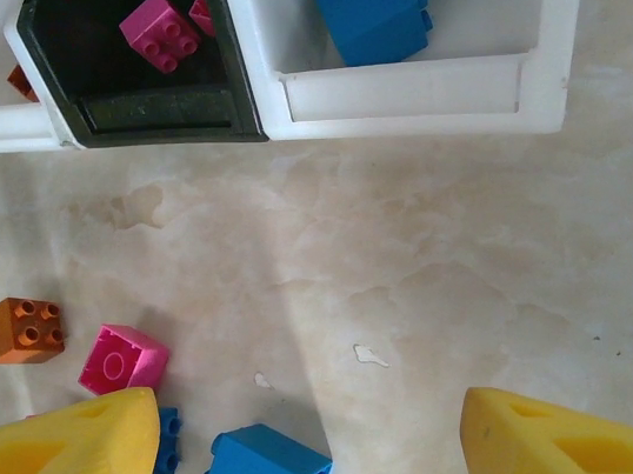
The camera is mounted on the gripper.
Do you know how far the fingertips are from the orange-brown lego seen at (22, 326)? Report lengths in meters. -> 0.225 meters.
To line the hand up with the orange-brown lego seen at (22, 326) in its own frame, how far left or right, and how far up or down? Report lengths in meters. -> 0.157 meters to the left and 0.082 meters down.
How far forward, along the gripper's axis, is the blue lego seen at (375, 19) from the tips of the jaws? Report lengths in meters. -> 0.150 meters.
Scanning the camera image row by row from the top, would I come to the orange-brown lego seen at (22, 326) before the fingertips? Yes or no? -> Yes.
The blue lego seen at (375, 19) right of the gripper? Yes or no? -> Yes.
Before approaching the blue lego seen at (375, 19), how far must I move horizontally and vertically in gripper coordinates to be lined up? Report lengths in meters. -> 0.029 meters to the right and 0.070 meters up.
